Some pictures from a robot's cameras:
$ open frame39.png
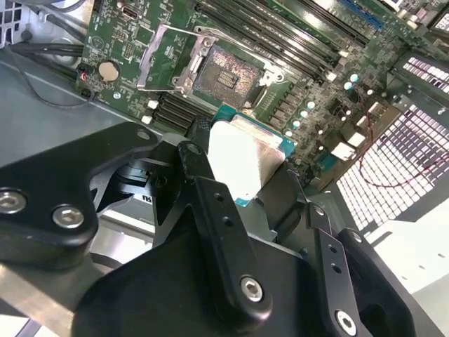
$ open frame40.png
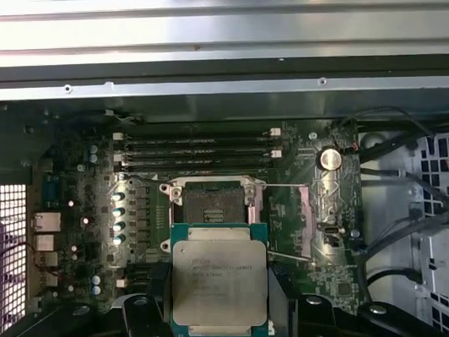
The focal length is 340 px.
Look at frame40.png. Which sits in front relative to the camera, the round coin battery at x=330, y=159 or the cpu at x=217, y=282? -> The cpu
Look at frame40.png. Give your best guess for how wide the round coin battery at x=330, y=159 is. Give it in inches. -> 1.0 inches
